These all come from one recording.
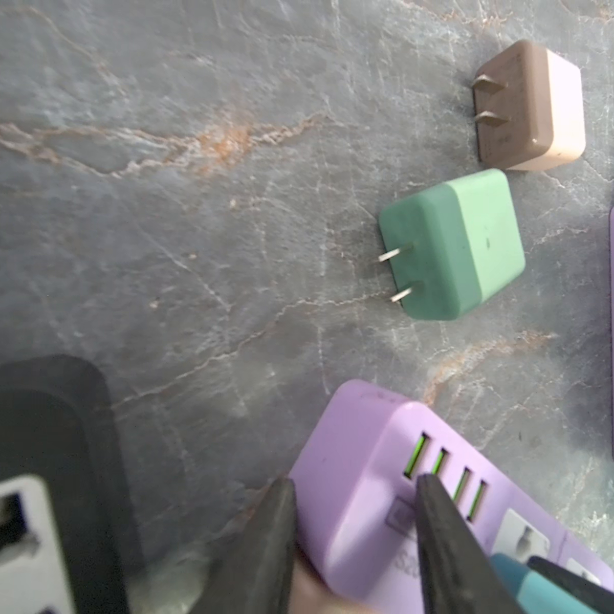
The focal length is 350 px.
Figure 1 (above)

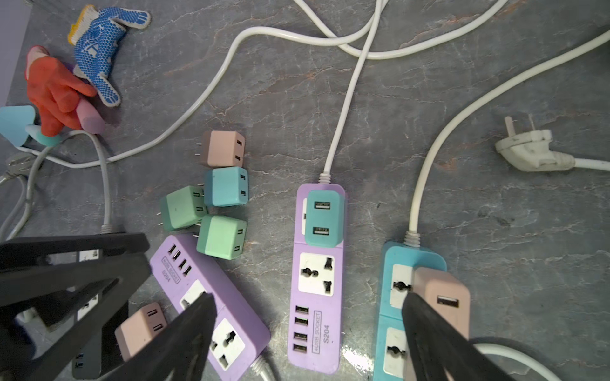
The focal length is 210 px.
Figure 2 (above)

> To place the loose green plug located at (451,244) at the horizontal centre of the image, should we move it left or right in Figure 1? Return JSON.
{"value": "left"}
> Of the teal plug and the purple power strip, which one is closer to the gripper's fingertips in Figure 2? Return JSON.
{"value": "teal plug"}
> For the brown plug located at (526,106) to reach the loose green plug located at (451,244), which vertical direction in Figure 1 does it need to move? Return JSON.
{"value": "down"}
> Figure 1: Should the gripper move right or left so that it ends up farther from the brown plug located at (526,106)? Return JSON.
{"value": "left"}
